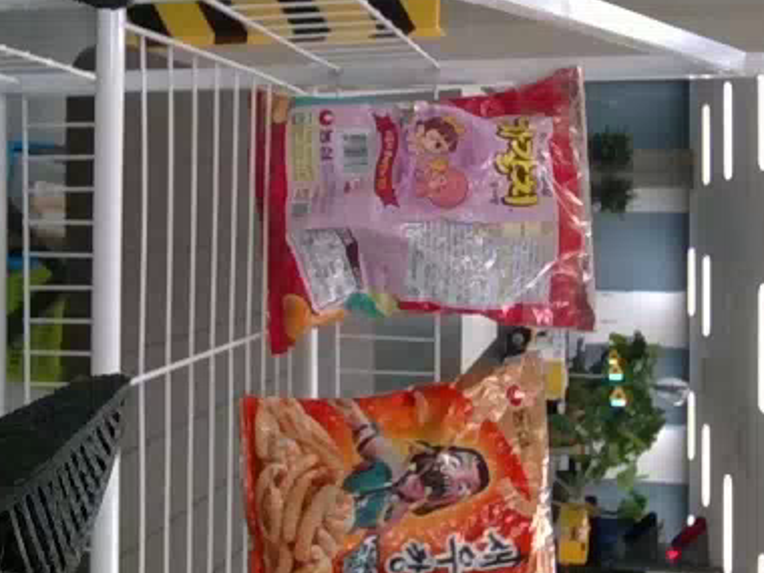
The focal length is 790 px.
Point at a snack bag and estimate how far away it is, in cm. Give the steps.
Pixel: (415, 206)
Opposite edges: (267, 223), (590, 198)
Size in the image = √((590 - 267)² + (223 - 198)²) = 324 px
Physical size ≈ 21.3 cm
Distance from the camera = focal length · physical size / size in the image = 790 · 21.3 / 324 = 51.9 cm
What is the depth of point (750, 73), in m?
0.531
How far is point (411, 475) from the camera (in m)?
0.509
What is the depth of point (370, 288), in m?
0.522
